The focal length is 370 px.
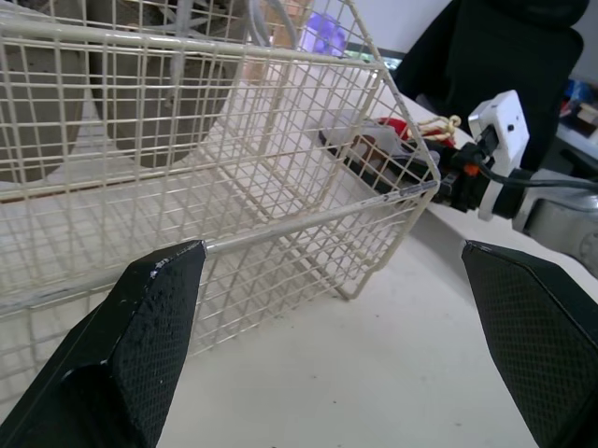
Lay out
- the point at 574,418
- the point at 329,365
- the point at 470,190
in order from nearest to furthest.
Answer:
the point at 574,418
the point at 329,365
the point at 470,190

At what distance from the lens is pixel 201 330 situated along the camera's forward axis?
0.190 metres

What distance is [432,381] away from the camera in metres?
0.215

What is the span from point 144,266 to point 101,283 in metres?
0.038

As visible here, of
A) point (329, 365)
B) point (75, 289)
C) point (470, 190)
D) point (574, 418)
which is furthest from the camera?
point (470, 190)

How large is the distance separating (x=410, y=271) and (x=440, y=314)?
40mm

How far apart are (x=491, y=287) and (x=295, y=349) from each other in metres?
0.136

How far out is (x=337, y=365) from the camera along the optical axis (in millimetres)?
203

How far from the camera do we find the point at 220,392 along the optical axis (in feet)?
0.557

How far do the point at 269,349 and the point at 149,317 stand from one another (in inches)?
5.45

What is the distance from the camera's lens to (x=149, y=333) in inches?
2.64

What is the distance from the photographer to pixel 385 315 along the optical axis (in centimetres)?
24.5

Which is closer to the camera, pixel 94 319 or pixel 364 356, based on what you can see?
pixel 94 319

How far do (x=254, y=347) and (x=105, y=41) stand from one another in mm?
150

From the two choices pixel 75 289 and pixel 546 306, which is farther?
pixel 75 289

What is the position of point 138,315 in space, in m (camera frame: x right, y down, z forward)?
(-0.028, 0.016, 0.063)

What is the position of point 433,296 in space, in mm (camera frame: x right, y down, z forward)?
(99, 53, 276)

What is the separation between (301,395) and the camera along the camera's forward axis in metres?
0.182

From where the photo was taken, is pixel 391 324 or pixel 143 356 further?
pixel 391 324

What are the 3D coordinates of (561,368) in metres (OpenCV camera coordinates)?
(0.045, 0.025, 0.063)

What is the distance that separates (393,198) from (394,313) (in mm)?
102

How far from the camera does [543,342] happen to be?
2.67 inches

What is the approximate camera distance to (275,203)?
0.908 feet
